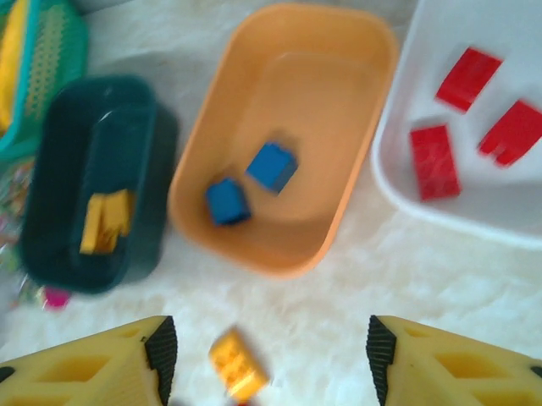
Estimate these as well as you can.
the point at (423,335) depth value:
7.7 cm
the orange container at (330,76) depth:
35.2 cm
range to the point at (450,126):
30.7 cm
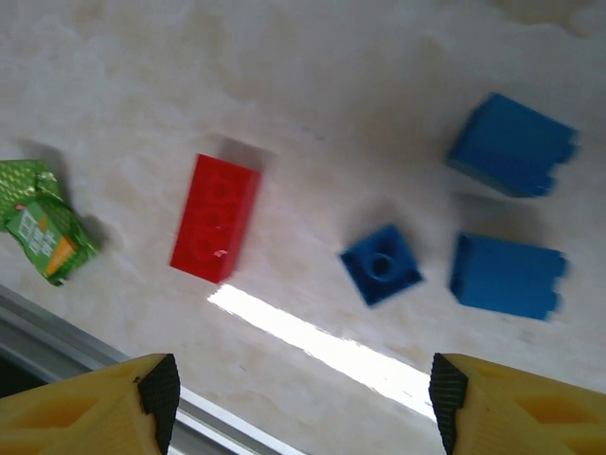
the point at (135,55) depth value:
22.4 cm
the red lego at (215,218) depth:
19.9 cm
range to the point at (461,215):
19.4 cm
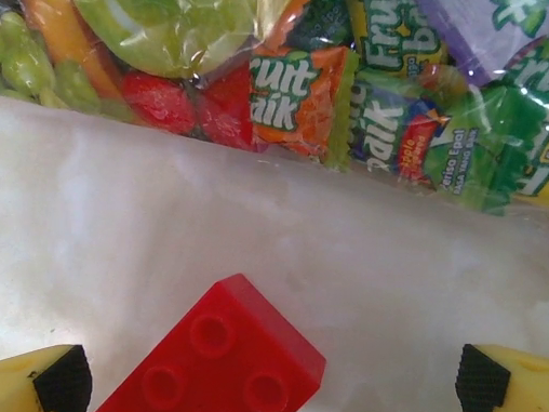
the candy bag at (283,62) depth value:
8.4 cm
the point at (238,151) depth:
11.3 cm
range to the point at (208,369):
9.1 cm
